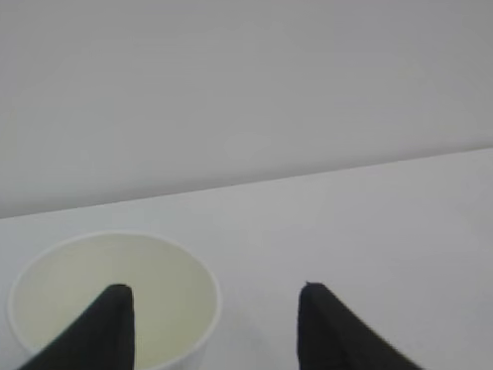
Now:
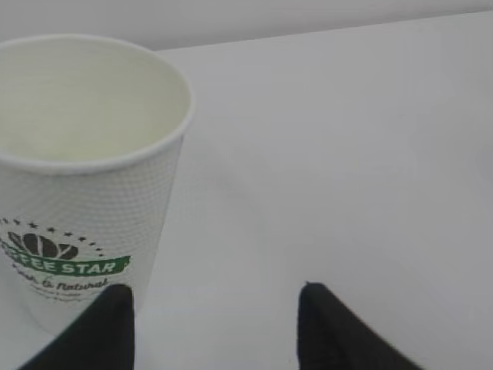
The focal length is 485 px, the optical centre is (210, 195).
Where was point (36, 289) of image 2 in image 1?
out of view
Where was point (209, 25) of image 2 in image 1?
[213, 164]
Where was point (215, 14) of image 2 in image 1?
[219, 155]
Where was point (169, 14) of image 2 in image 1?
[177, 157]
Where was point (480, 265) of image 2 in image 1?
out of view
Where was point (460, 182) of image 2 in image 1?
[455, 320]
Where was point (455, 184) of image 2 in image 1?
[450, 323]
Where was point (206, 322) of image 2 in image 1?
out of view
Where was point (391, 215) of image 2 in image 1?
hidden
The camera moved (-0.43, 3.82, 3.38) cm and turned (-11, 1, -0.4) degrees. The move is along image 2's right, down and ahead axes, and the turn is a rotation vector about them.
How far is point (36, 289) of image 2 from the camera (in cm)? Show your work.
In image 1: out of view, so can't triangulate
Estimated depth ~ 23.1 cm
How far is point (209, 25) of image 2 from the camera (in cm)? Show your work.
In image 1: (213, 164)
Lens distortion: small
Corrected for the turn = (213, 164) rotated by (11, -1, 0.4) degrees = (205, 68)
Disparity in y = 68 - 25 = 43 px
Pixels from centre = 68 - 195 = -127 px
Depth = (focal length * move down - pixels from centre * move ahead) / disparity = (485 * 3.82 - (-127) * 3.38) / 43 = (1852.7 - (-429.26)) / 43 = 2281.96 / 43 = 53.1 cm
